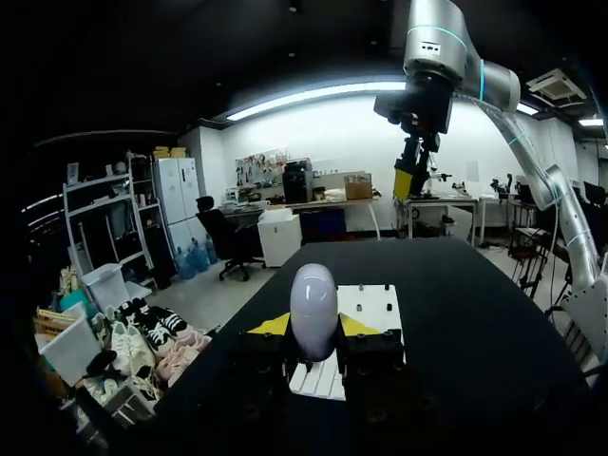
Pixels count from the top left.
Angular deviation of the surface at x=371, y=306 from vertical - 90 degrees
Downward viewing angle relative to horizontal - 12 degrees
